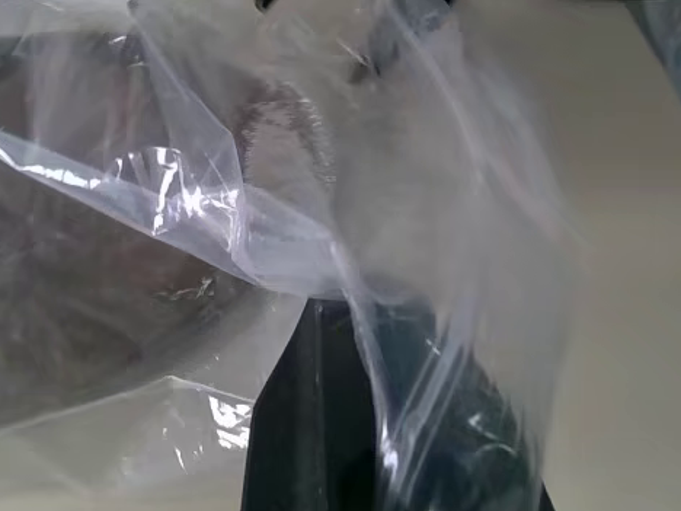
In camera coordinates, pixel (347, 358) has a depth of 71 millimetres.
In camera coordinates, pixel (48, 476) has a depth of 145 millimetres.
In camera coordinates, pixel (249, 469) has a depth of 63 millimetres.
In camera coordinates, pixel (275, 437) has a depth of 64 millimetres.
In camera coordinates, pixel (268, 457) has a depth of 63 millimetres.
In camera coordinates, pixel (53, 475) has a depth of 144 millimetres.
